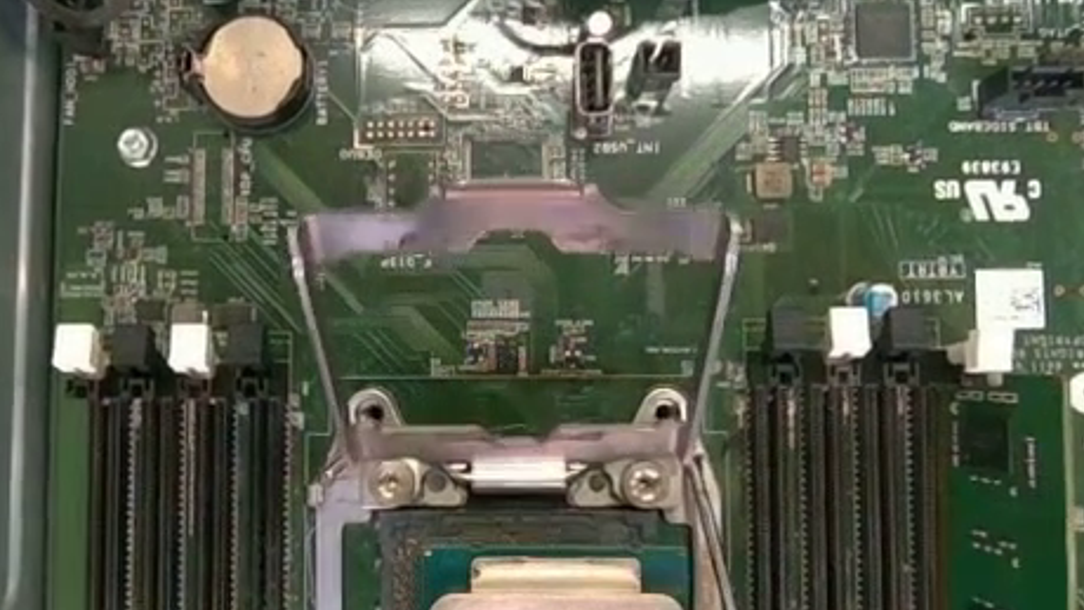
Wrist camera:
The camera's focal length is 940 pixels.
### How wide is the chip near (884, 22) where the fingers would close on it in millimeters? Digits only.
12

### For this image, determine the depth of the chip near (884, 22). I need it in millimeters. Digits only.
182

